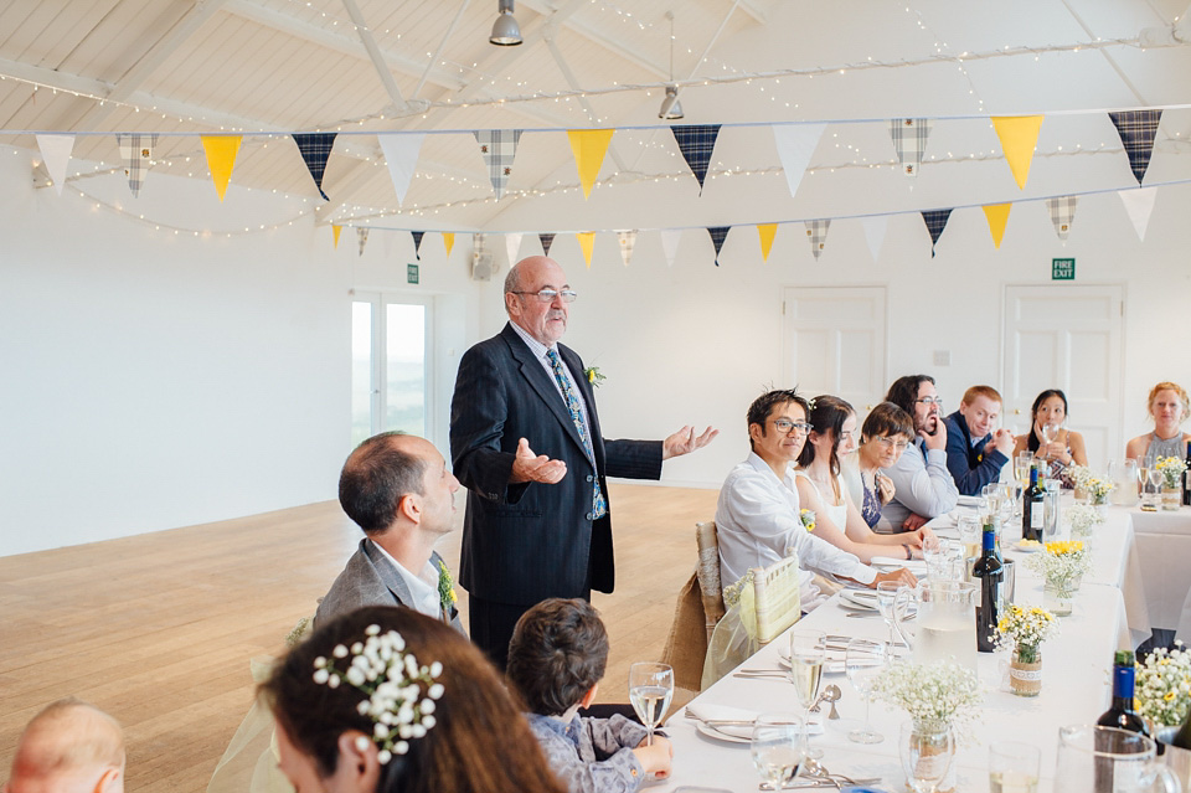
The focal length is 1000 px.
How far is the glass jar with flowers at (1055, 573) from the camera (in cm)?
287.1
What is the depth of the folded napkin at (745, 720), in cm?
194.2
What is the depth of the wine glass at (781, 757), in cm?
154.1
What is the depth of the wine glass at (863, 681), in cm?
217.5
